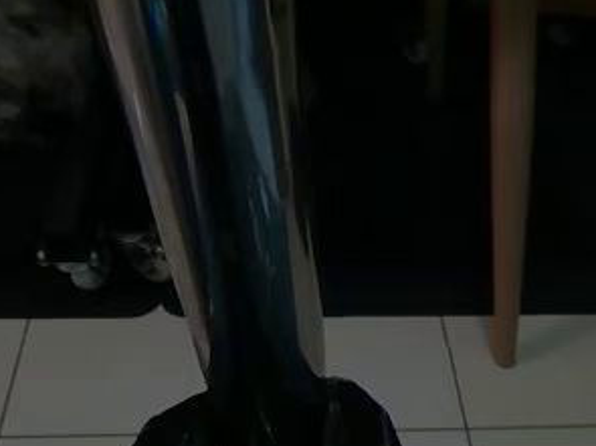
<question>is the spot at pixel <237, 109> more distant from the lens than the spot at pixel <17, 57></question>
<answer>no</answer>
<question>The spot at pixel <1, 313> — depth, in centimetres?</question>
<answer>101.1 cm</answer>
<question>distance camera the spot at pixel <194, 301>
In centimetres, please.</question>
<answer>9.1 cm</answer>
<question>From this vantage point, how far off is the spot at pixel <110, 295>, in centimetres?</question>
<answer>103.6 cm</answer>
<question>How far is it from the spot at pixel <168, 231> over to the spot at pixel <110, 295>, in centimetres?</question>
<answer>97.9 cm</answer>
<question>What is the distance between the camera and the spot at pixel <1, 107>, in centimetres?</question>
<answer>125.1 cm</answer>
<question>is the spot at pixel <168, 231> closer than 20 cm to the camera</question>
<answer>yes</answer>
